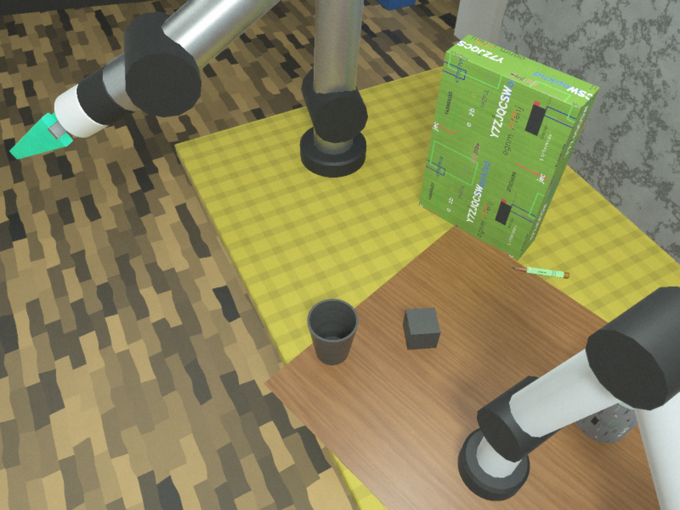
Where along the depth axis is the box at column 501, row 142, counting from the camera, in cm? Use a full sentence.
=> The estimated depth of the box at column 501, row 142 from the camera is 77.7 cm.
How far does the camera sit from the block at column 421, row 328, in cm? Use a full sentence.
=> The depth of the block at column 421, row 328 is 76.4 cm.
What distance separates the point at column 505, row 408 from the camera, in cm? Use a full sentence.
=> Seen from the camera, the point at column 505, row 408 lies at a depth of 55.3 cm.
